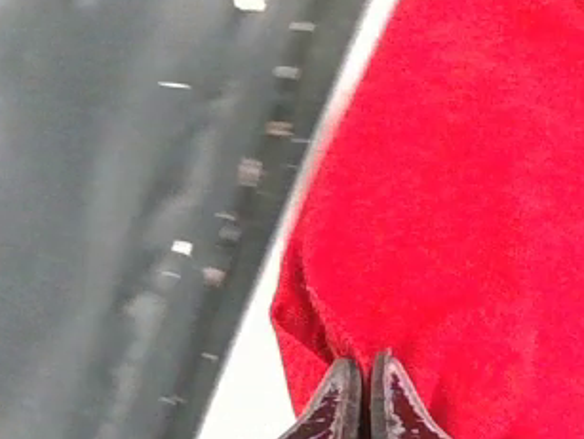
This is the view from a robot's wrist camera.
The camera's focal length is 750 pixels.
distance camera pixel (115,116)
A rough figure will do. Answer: approx. 16 cm
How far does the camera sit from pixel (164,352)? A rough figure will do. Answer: approx. 17 cm
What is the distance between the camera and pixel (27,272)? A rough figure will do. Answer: approx. 16 cm
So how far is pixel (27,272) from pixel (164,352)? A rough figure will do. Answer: approx. 3 cm
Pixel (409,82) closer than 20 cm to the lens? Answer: yes
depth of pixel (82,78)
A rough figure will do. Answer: approx. 16 cm
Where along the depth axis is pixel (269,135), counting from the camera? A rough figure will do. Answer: approx. 16 cm
